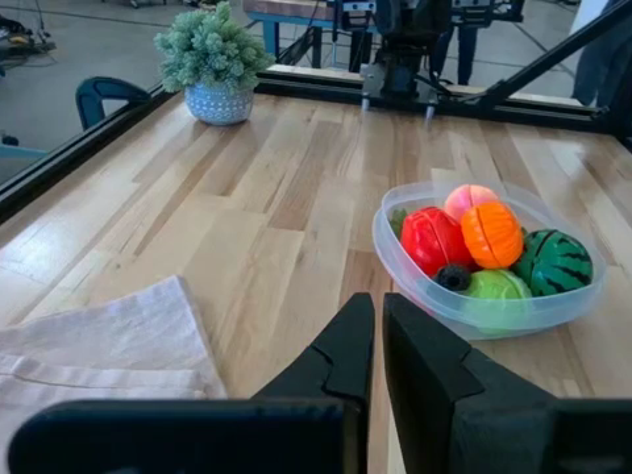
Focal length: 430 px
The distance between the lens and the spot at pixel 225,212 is 445 mm.
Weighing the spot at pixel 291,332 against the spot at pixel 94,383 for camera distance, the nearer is the spot at pixel 94,383.
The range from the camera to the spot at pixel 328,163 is 546 mm.
